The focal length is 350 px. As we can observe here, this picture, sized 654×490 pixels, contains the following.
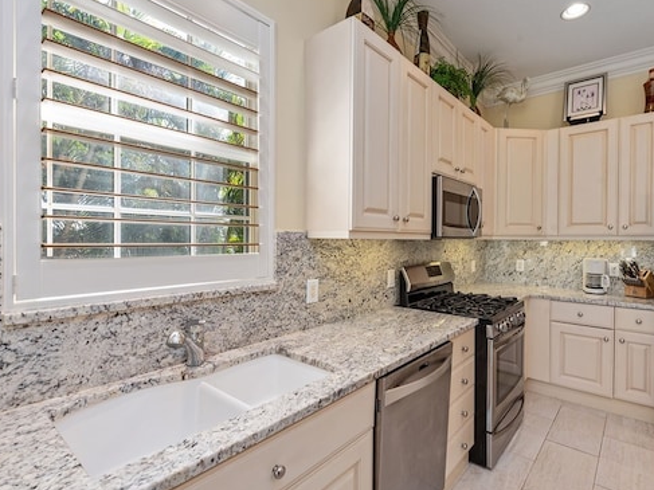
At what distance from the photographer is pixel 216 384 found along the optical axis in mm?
1330

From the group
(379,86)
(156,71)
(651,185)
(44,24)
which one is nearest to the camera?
(44,24)

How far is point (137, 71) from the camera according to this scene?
1.23 metres

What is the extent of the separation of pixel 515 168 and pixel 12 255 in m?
3.25

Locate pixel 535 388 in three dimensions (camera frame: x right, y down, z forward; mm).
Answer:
(1835, 1258, 2888)

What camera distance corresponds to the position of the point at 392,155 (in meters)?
1.78

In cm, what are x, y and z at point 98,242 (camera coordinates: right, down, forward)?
(-70, -1, 119)

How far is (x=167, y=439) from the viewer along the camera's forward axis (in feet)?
3.95

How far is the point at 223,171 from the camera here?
58.8 inches

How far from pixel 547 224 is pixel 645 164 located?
81 cm

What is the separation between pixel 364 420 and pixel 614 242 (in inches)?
118

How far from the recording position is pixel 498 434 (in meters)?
1.98

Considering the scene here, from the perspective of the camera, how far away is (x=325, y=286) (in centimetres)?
185

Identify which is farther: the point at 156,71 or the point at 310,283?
the point at 310,283

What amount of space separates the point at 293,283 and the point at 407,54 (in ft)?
5.86

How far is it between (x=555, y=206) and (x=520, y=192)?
0.31 m

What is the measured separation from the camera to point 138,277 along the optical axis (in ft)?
4.15

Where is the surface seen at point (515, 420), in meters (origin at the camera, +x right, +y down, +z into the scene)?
(1.24, 1.15, 2.18)

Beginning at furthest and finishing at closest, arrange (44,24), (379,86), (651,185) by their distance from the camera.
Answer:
1. (651,185)
2. (379,86)
3. (44,24)

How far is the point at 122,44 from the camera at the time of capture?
1215 millimetres

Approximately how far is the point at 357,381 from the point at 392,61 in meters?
1.54

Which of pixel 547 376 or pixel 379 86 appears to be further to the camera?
pixel 547 376

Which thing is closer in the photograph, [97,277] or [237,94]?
[97,277]
